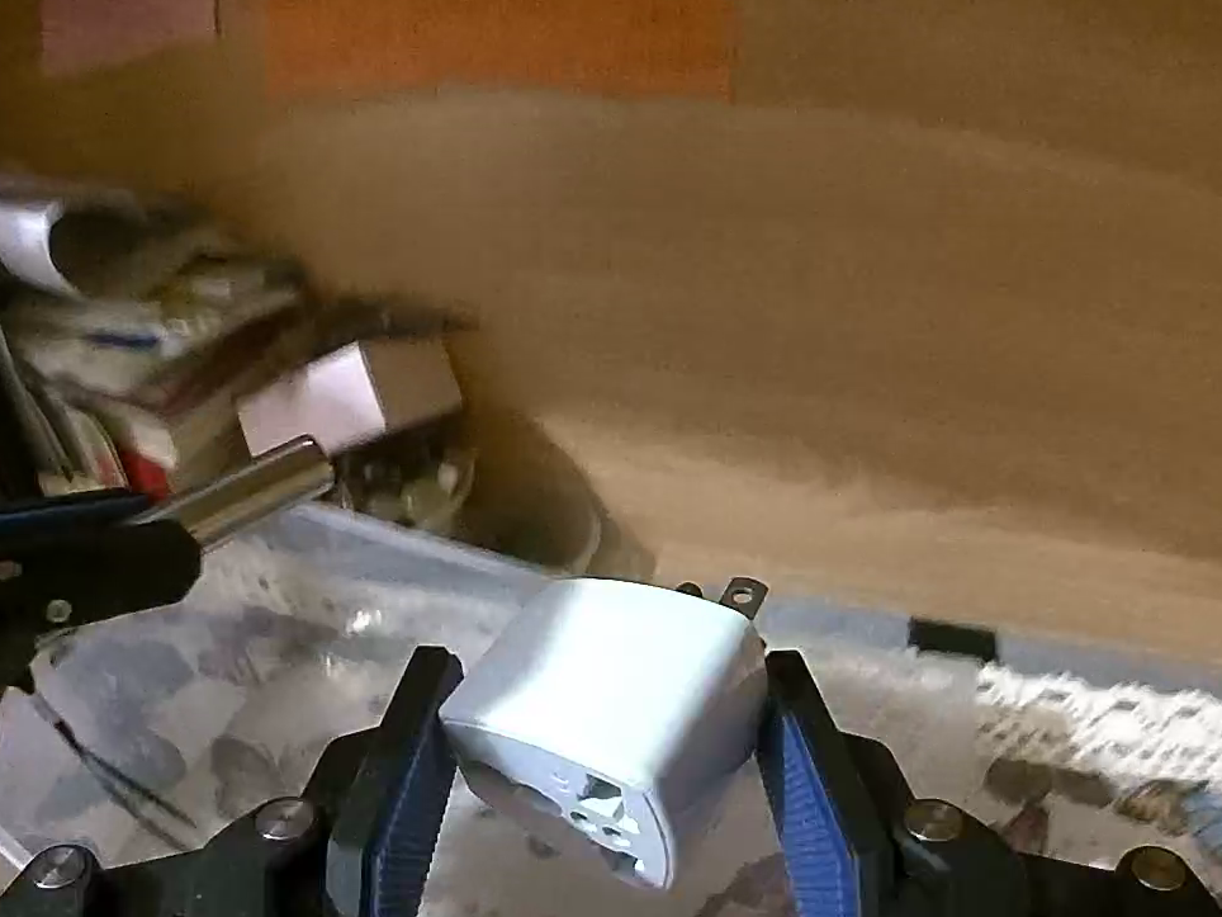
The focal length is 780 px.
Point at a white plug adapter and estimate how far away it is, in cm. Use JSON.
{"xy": [611, 714], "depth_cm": 9.5}
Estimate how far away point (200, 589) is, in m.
0.304
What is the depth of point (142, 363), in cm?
25.9
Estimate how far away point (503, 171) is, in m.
0.294
